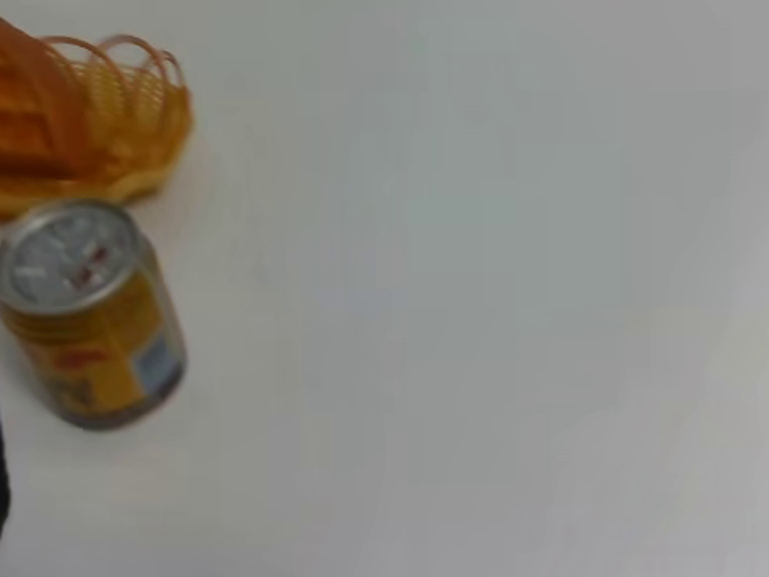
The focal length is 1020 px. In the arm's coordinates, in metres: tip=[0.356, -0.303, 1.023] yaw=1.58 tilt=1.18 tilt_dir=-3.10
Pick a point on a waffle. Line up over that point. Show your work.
Waffle: pixel (0, 95)
Where the gripper would land: below the image
Gap right in the image ≈ -0.220 m
Gap up in the image ≈ 0.328 m
Image right, in the arm's axes = (cos(yaw), sin(yaw)) = (cos(1.58), sin(1.58)) = (-0.009, 1.000)
Image up, in the arm's axes = (-sin(yaw), cos(yaw)) = (-1.000, -0.009)
Move = gap right × image right + gap up × image up = -0.220 × (-0.009, 1.000) + 0.328 × (-1.000, -0.009) = (-0.326, -0.223) m
Target = tip + move = (0.356, -0.303) + (-0.326, -0.223) = (0.030, -0.526) m
Length of the move = √((-0.326)² + (-0.223)²) = 0.395 m
Already lined up (within 0.02 m)? 0.395 ≥ 0.02, so no
